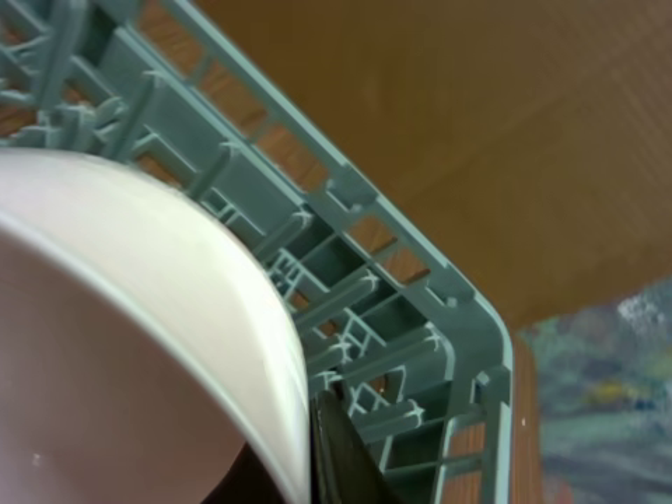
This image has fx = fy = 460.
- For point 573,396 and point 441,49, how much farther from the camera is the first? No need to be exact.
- Just about 21 centimetres.
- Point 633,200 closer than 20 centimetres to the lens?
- no
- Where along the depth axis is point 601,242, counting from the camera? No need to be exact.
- It's 44 centimetres away.
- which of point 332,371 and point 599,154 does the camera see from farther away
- Point 599,154.
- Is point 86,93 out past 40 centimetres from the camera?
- no
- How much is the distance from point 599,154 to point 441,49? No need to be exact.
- About 16 centimetres apart.
